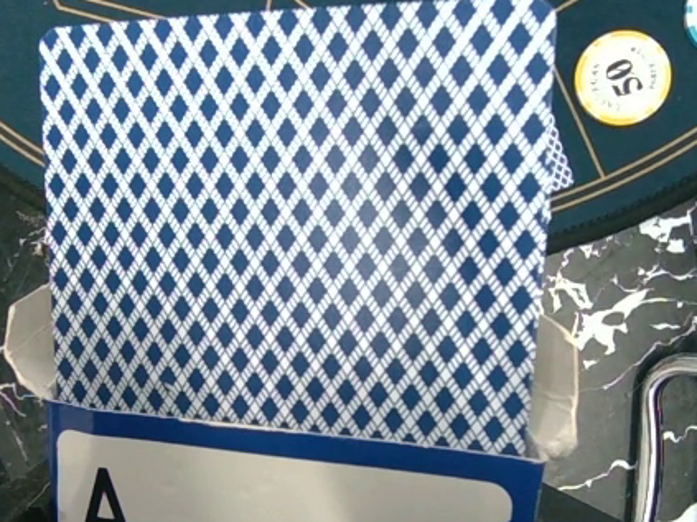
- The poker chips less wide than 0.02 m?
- No
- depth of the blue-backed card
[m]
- 0.083 m
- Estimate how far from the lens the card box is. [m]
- 0.089 m
